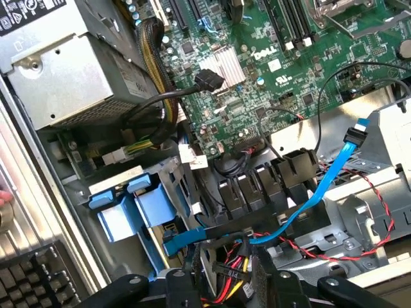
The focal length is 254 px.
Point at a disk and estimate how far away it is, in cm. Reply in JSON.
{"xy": [131, 208], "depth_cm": 20.0}
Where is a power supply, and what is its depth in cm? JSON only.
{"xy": [71, 63], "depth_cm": 16.9}
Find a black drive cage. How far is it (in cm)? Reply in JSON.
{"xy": [270, 186], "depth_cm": 24.7}
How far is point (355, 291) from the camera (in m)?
0.086
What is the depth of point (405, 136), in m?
0.228
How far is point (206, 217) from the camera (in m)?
0.254
